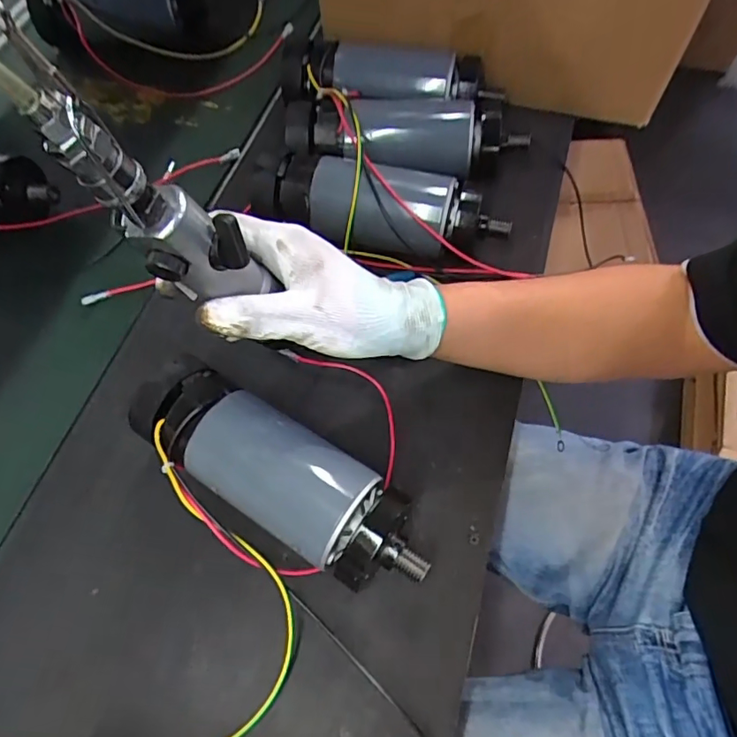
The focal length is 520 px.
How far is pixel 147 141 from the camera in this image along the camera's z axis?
694 mm

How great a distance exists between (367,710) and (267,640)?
0.258 ft

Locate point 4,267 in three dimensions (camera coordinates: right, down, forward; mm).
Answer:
(-357, -99, 515)

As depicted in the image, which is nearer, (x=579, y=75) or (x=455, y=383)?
(x=455, y=383)

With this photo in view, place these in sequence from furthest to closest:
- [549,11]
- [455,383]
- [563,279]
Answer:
[549,11], [455,383], [563,279]

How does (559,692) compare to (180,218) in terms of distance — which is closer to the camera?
(180,218)

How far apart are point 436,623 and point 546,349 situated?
20.7 centimetres

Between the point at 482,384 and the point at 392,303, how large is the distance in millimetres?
133

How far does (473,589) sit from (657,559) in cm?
22.9

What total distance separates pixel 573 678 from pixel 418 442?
0.299 metres

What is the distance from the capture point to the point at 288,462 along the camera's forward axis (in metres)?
0.347

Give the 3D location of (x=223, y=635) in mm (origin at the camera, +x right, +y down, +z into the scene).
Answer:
(-101, 185, 363)

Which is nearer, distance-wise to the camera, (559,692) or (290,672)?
(290,672)

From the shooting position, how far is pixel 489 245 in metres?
0.512

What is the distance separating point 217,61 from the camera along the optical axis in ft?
2.387

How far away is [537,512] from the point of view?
1.712 feet

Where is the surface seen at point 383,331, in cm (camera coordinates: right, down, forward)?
(1.0, -2.3, 33.2)

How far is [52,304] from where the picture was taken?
1.640 feet

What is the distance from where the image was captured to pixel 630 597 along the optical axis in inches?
19.09

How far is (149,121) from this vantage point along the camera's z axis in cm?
65.9

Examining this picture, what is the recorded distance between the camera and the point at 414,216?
0.469m

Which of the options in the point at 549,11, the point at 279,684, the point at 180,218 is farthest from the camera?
the point at 549,11

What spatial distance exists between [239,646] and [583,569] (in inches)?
13.41
